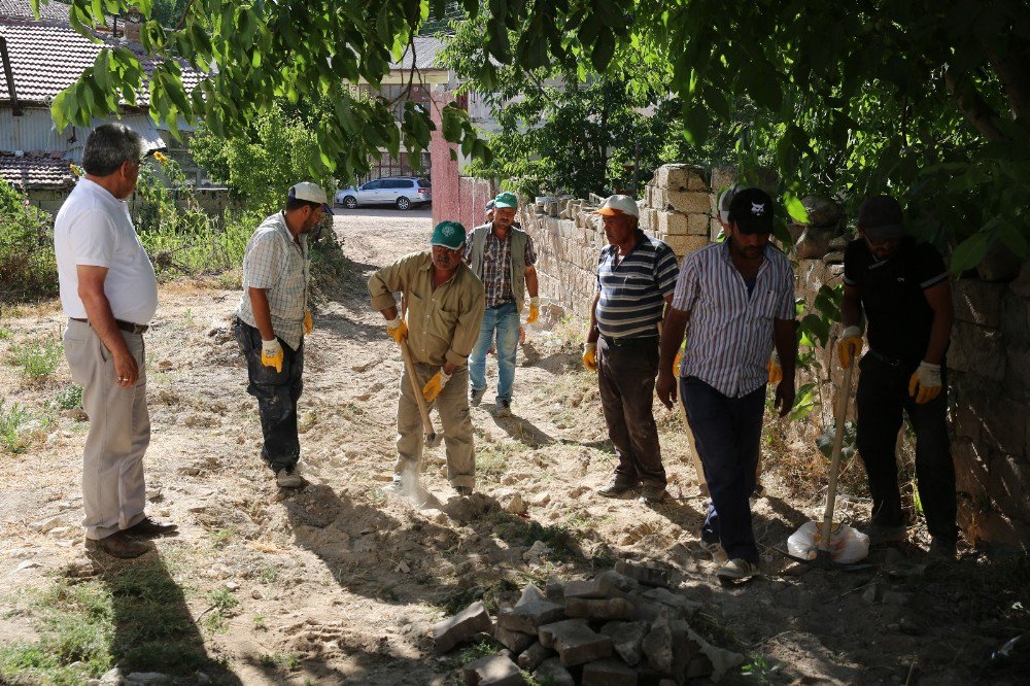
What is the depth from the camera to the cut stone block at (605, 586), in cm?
395.5
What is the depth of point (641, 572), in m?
4.473
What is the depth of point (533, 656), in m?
3.764
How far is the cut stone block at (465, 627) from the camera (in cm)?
402.7
